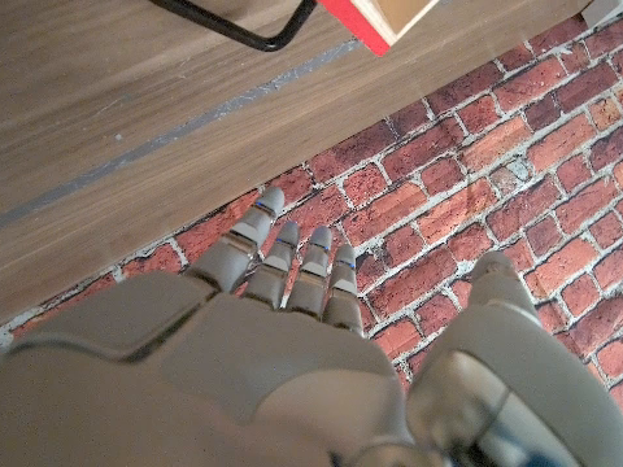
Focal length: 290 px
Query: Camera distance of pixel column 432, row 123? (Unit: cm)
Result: 58.4 centimeters, roughly.
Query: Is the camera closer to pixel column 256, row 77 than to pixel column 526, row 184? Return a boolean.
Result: True
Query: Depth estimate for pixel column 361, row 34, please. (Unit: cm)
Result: Pixel column 361, row 34 sits about 15.2 centimeters away.
